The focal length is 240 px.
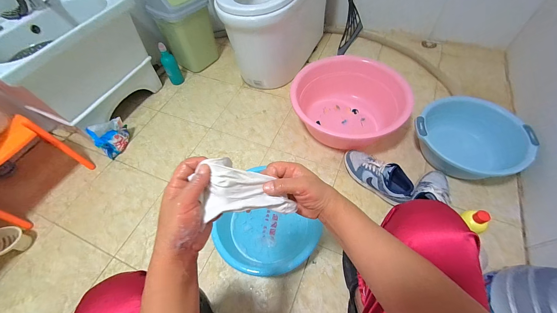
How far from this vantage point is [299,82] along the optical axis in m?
1.03

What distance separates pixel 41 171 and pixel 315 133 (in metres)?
1.24

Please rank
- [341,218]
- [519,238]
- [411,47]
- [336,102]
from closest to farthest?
[341,218], [519,238], [336,102], [411,47]

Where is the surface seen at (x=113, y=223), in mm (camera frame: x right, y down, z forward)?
(-621, 252, 899)

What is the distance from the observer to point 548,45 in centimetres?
90.1

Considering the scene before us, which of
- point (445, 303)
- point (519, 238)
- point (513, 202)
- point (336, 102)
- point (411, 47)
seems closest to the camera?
point (445, 303)

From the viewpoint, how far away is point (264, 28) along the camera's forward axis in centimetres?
102.6

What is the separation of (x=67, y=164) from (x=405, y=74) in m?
1.75

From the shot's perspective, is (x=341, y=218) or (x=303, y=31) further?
(x=303, y=31)

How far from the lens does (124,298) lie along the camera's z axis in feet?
1.02

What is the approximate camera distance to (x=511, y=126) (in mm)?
863

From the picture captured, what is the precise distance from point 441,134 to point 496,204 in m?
0.38

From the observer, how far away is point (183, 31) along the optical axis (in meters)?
1.13

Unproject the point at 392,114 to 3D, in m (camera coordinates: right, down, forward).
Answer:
(0.494, -0.183, 1.039)

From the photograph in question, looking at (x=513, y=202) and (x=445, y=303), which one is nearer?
(x=445, y=303)

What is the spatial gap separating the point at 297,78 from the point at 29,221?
1.19 meters

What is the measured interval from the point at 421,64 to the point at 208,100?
1121 mm

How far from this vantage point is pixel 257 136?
1.09 meters

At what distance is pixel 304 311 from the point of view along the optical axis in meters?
0.71

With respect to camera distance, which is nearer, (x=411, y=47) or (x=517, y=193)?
(x=517, y=193)

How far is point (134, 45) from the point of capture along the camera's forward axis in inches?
41.57

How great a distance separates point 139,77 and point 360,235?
4.044 ft

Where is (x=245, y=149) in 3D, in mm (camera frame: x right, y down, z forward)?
(-146, -29, 1052)
